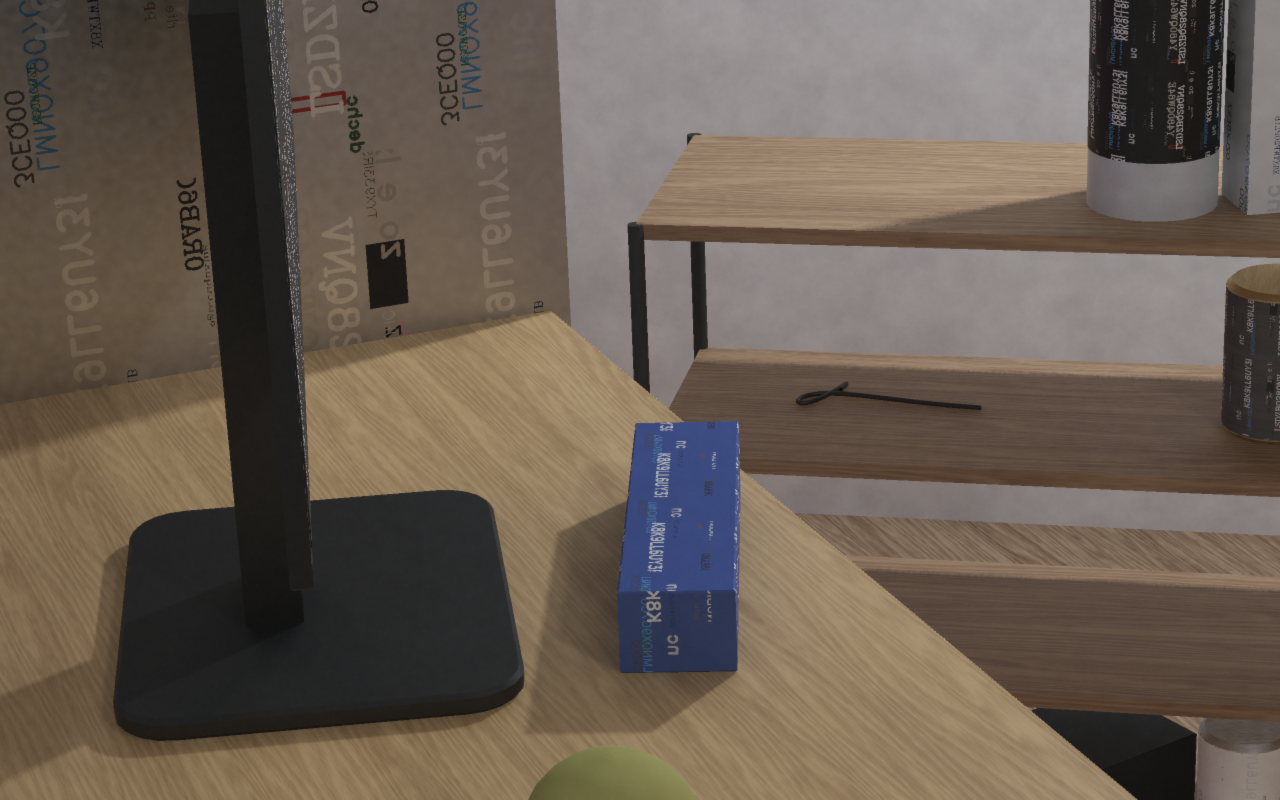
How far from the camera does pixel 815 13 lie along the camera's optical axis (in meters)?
3.42

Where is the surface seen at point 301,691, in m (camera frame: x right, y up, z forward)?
(-0.139, -0.120, 1.204)

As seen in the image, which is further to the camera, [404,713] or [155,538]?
[155,538]

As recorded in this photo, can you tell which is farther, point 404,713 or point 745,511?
point 745,511

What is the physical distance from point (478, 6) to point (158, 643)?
47.6cm

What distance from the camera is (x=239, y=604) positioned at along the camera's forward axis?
128.5 centimetres

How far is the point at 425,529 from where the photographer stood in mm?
1354

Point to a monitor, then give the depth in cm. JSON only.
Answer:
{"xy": [377, 558], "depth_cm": 132.6}

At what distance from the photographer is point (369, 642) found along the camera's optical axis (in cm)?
124.5

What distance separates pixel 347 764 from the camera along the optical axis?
116.5cm

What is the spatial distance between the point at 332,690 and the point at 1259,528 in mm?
2500

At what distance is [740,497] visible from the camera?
1399mm

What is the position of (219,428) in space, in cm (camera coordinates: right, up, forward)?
(-21.7, -1.5, 151.1)

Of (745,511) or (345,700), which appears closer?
(345,700)

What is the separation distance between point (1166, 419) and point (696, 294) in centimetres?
37.5

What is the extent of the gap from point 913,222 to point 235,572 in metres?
0.77

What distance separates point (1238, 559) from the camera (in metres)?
3.48

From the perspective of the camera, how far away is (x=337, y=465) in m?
1.46
